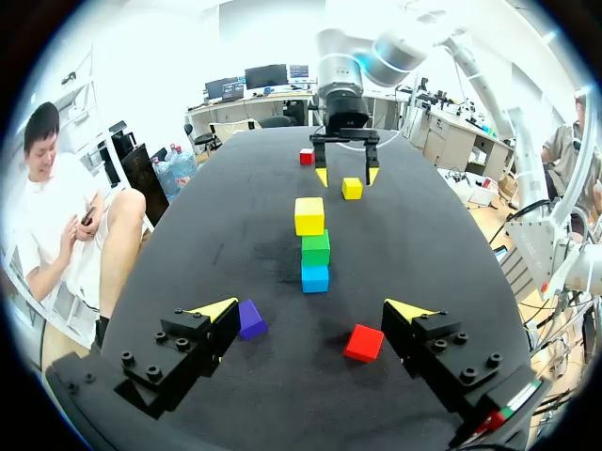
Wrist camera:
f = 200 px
Query: Find the depth of the spot at pixel x=328, y=71.
Result: Roughly 29 centimeters.
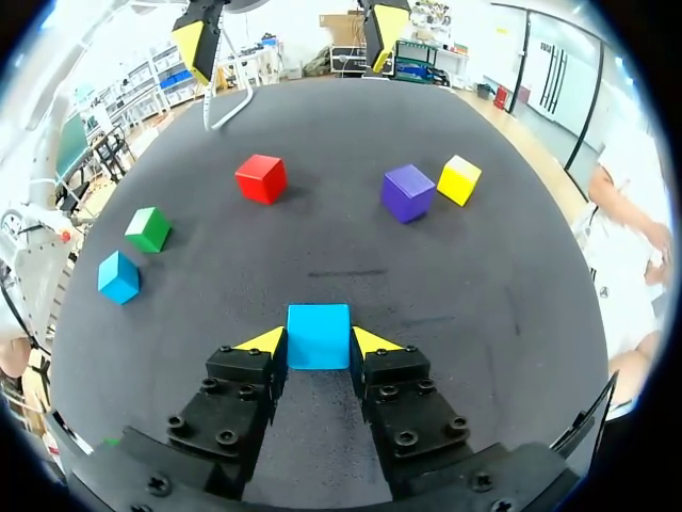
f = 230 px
Query: Find the depth of the spot at pixel x=338, y=113.
Result: Roughly 29 centimeters.
